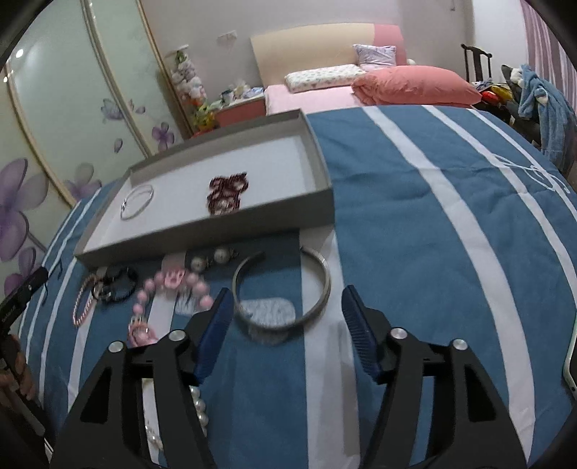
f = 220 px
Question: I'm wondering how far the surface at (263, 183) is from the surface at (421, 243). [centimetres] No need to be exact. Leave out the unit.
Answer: 17

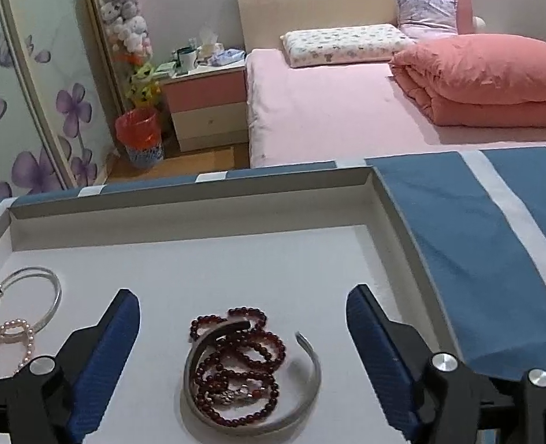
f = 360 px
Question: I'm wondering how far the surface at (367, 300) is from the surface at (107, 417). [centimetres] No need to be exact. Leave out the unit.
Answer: 15

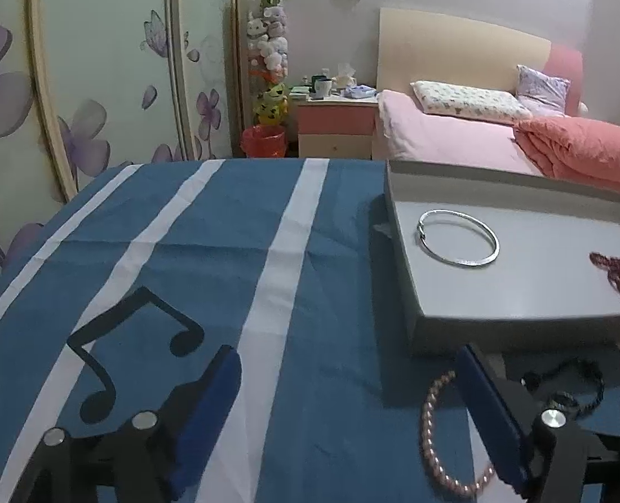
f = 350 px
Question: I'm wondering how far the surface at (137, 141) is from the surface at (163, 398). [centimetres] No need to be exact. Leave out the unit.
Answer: 117

